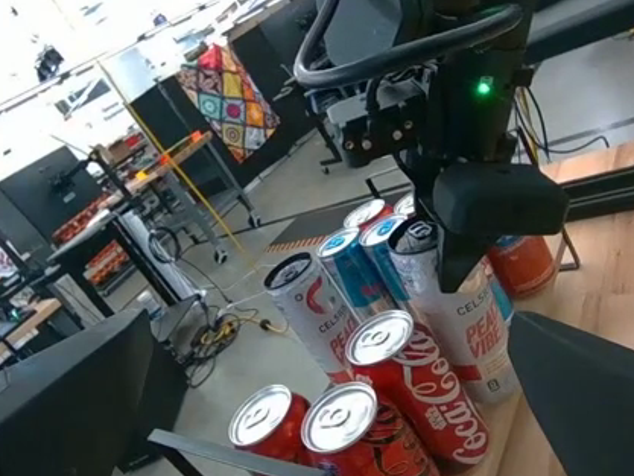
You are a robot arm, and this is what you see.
Q1. Does pixel (595, 87) lie beyond 4 ft of the camera?
A1. Yep.

Q2. What's the depth to pixel (376, 210) (feet)? A rough figure will do.
A2. 2 ft.

Q3. Let me know the depth of pixel (47, 154). Measure in feet. A rough figure will do.
A3. 10 ft.

